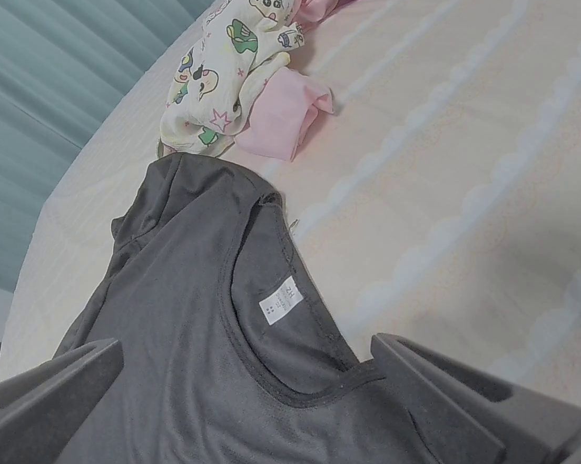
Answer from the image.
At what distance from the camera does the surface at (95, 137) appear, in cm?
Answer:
About 90 cm
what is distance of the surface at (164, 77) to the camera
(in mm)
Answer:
About 668 mm
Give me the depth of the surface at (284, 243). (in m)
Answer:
About 0.21 m
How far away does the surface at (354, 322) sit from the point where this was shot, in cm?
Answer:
About 16 cm
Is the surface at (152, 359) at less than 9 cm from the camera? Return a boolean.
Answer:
False
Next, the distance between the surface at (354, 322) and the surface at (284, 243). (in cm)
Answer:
About 8 cm
